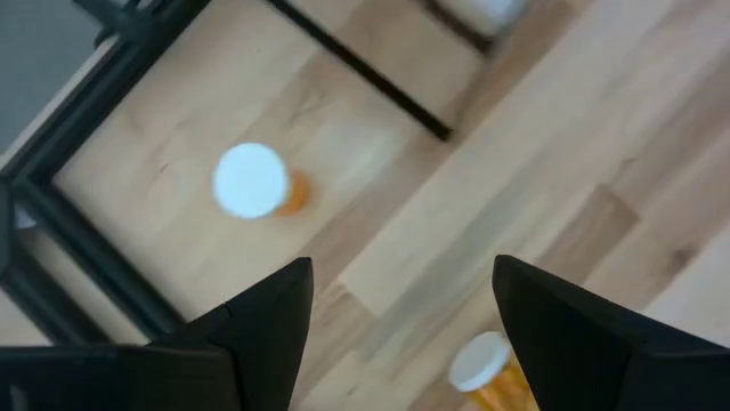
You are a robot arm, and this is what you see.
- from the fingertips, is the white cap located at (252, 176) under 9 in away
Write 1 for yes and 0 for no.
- 1
